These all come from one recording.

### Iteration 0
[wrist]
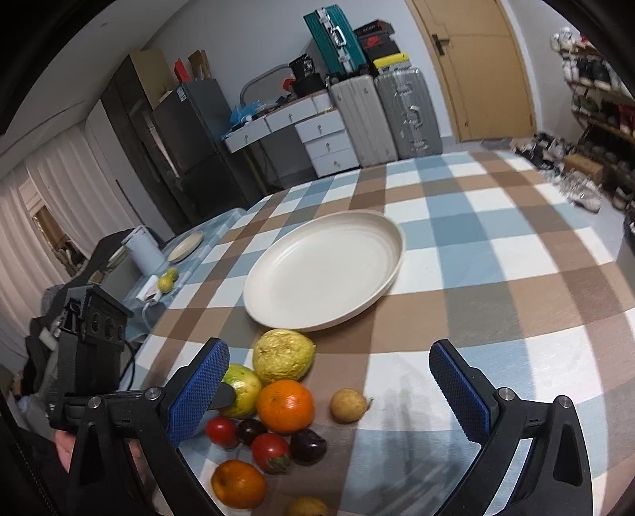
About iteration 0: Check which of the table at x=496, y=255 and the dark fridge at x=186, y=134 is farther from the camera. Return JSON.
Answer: {"value": "dark fridge"}

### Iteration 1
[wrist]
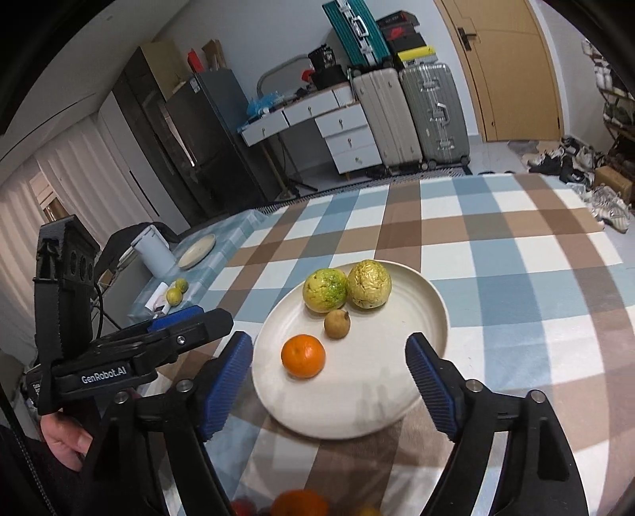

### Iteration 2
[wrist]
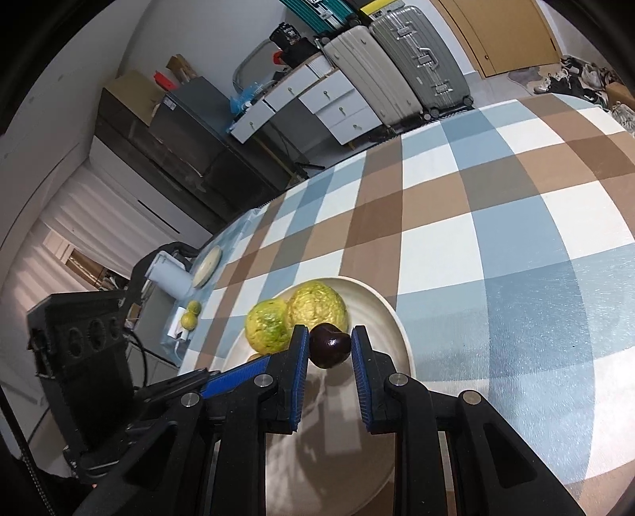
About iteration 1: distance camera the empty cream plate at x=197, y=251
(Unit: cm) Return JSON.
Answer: {"value_cm": 88.8}
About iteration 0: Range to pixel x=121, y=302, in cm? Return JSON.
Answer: {"value_cm": 92.4}

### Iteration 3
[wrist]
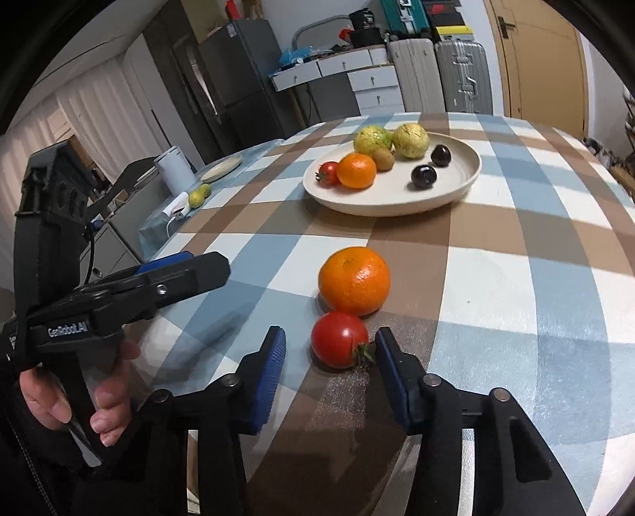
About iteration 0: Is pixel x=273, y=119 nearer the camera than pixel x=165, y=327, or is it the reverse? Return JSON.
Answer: {"value": "pixel x=165, y=327"}
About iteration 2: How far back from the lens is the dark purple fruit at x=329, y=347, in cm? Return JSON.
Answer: {"value_cm": 12.7}
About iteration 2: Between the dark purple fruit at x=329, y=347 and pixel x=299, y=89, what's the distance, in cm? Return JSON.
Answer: {"value_cm": 169.3}
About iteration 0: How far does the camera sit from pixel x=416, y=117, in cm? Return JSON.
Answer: {"value_cm": 133.1}
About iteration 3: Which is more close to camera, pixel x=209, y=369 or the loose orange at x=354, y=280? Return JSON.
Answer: {"value": "loose orange at x=354, y=280"}
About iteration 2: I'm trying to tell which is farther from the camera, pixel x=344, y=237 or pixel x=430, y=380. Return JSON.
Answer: {"value": "pixel x=344, y=237"}
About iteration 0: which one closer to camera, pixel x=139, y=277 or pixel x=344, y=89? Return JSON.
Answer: {"value": "pixel x=139, y=277"}
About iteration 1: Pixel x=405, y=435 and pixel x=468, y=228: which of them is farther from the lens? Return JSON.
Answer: {"value": "pixel x=468, y=228"}
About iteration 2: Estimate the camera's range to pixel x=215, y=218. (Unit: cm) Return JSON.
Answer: {"value_cm": 260.0}
